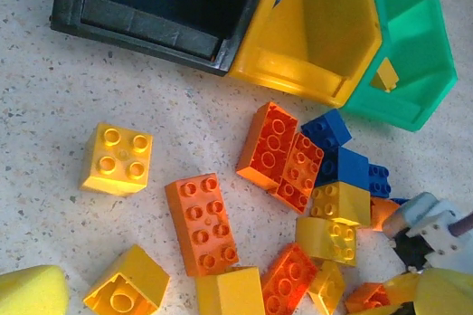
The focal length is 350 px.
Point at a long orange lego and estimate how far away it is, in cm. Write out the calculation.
Pixel: (193, 197)
Edges: (176, 232), (227, 219)
Apparent size = √((227 - 176)² + (232 - 219)²) = 53 px
Actual size ≈ 3.5 cm
Depth = focal length · actual size / apparent size = 350 · 3.5 / 53 = 23.1 cm
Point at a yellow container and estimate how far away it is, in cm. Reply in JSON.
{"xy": [310, 47], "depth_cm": 35.6}
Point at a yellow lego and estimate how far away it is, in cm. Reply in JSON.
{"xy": [127, 294], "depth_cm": 19.2}
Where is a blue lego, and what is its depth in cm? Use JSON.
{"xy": [342, 165], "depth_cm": 30.1}
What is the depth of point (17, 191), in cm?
19.8
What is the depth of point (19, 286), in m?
0.08
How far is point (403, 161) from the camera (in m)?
0.41
